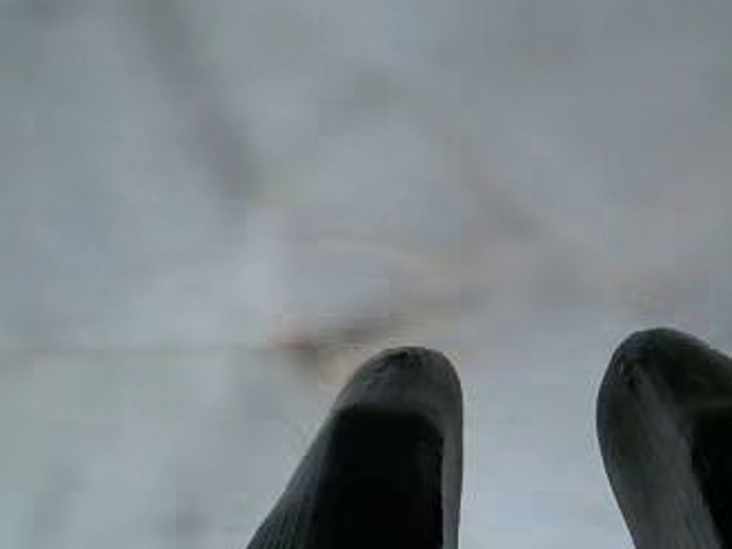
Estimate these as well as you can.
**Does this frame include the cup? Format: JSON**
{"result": false}

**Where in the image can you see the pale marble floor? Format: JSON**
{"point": [85, 225]}

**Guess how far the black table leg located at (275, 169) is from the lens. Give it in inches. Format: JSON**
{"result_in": null}

